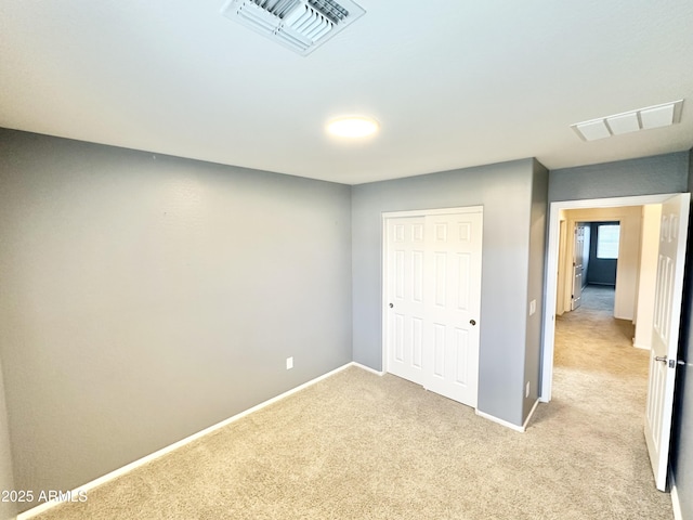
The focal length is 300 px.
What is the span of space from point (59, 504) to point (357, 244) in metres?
3.33

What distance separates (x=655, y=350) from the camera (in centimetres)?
233

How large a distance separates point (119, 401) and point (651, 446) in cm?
401

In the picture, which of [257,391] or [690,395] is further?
[257,391]

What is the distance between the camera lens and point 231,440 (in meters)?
2.61

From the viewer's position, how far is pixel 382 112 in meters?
1.56

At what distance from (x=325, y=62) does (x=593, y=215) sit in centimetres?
710

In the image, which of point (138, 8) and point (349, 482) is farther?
point (349, 482)

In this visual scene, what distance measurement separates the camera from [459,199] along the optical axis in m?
2.99

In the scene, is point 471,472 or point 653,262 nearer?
point 471,472

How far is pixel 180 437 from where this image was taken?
2549 mm

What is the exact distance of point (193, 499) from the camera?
2.02 m

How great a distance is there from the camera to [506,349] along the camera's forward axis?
2.79 metres

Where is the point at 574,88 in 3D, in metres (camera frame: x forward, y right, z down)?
(1.31, 0.99, -0.74)

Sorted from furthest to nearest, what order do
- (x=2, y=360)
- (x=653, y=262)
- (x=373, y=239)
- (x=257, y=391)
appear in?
(x=653, y=262)
(x=373, y=239)
(x=257, y=391)
(x=2, y=360)

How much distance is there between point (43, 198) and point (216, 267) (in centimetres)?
118

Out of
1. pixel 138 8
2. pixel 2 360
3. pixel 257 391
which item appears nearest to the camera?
pixel 138 8

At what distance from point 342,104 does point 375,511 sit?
2.40 m

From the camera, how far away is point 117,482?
2.17m

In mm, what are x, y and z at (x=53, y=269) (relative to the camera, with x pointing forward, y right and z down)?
(1942, -1877, 59)

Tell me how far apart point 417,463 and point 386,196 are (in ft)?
8.64

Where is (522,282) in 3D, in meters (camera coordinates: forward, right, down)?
(2.65, 1.54, 0.19)

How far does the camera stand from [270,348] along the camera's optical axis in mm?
3152
